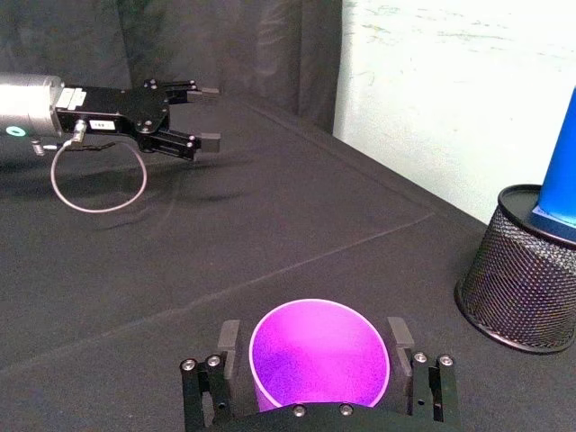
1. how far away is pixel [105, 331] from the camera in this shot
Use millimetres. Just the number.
260
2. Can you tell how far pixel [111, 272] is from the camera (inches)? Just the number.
12.4
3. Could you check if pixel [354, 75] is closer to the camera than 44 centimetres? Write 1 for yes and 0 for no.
0
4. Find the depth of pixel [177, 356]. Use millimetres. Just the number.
245
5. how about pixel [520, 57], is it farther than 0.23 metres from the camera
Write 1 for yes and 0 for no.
1
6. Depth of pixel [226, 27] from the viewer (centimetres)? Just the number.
76.4
